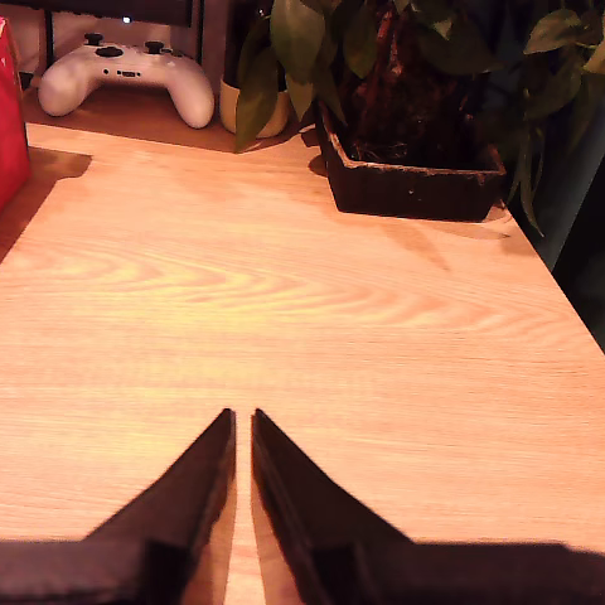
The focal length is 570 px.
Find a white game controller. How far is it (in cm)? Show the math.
Position in the image: (92, 66)
Endpoints: (45, 72), (209, 86)
Size in pixels = sqrt((209 - 45)^2 + (86 - 72)^2) = 165 px
Physical size: about 14.7 cm
Distance = focal length * physical size / size in pixels = 570 * 14.7 / 165 = 50.8 cm
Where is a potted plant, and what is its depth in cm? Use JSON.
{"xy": [395, 72], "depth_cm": 44.3}
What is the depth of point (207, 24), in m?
0.541
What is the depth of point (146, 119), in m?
0.541
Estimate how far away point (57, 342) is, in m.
0.303
